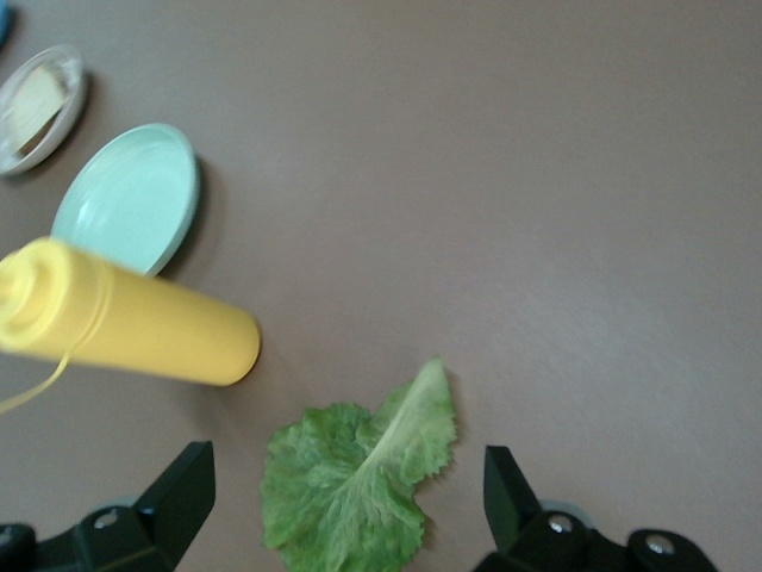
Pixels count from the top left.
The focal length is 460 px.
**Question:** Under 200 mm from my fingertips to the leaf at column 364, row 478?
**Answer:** Yes.

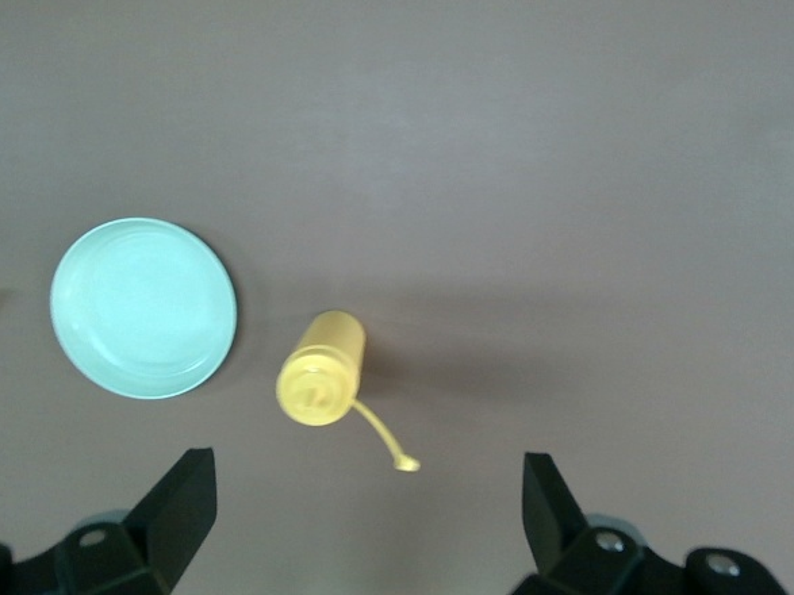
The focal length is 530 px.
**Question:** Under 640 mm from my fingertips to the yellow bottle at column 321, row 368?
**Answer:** Yes.

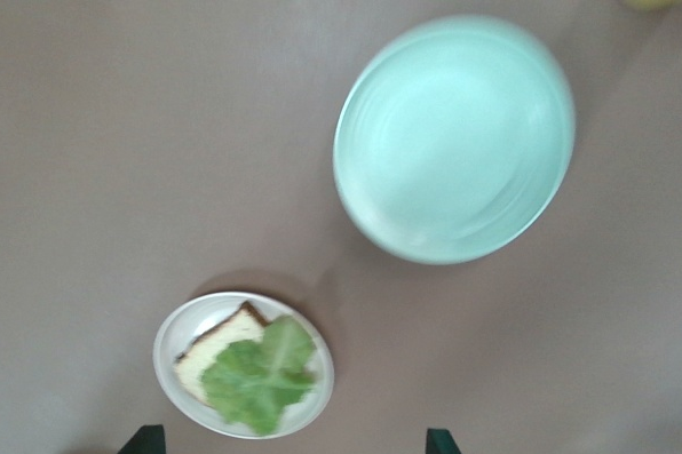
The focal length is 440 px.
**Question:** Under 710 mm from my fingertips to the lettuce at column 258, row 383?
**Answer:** Yes.

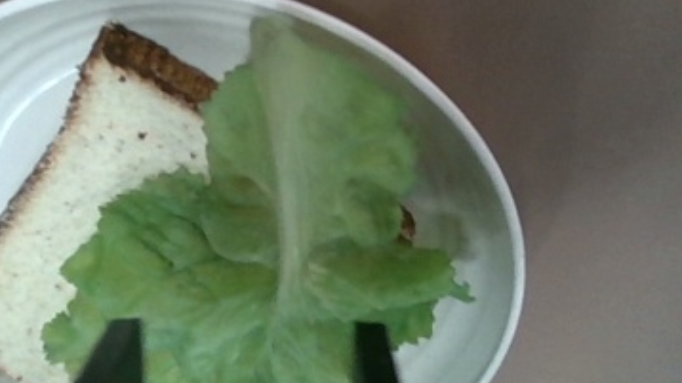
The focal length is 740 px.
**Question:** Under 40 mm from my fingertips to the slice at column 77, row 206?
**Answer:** No.

